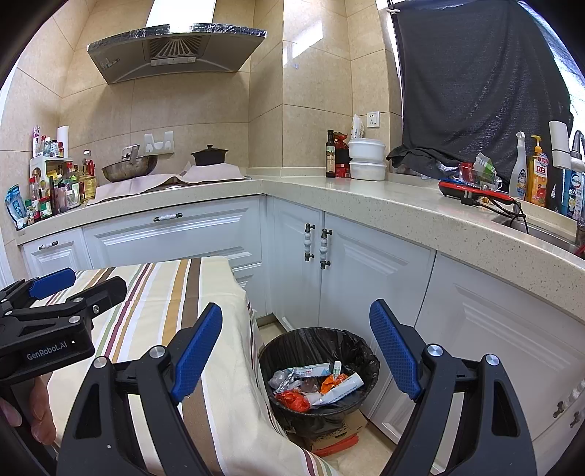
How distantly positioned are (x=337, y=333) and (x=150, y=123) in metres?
1.439

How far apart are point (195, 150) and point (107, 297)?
1.352 metres

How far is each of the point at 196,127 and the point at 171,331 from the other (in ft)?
4.191

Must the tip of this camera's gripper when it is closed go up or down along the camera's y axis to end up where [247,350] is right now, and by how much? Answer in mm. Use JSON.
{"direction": "down", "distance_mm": 118}

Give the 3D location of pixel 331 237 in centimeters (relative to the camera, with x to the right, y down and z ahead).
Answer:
(9.8, -2.4, 61.1)

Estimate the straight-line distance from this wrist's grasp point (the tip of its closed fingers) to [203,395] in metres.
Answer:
0.192

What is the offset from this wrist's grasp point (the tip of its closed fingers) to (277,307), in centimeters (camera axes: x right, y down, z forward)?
(-9.2, 26.6, 95.7)

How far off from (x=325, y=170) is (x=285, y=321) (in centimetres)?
74.0

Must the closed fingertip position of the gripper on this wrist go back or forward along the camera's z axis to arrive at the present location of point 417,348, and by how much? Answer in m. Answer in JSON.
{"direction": "back", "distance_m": 0.050}

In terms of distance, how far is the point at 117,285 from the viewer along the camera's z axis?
4.58 inches

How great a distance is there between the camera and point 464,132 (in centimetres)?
64.7

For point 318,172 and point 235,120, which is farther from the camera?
point 235,120

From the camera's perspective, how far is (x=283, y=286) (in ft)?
3.170

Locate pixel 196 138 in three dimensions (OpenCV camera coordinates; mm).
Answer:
(-611, -661, 1172)

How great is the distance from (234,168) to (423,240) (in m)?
0.906

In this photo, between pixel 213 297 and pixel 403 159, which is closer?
pixel 213 297

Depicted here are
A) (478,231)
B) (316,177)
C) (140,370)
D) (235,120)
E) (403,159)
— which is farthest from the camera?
(235,120)

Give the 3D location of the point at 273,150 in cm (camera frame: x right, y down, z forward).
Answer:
(-11.2, -48.0, 105.1)

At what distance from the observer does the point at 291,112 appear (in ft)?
3.069

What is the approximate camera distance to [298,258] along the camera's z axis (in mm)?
794

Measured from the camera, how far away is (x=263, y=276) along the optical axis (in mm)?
1067

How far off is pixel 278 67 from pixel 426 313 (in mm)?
1179

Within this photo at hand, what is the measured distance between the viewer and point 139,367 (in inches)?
2.46

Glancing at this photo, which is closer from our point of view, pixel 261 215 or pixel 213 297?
pixel 213 297

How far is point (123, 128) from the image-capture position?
35.57 inches

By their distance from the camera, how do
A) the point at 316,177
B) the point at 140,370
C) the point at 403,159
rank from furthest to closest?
1. the point at 316,177
2. the point at 403,159
3. the point at 140,370

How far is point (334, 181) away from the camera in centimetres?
80.9
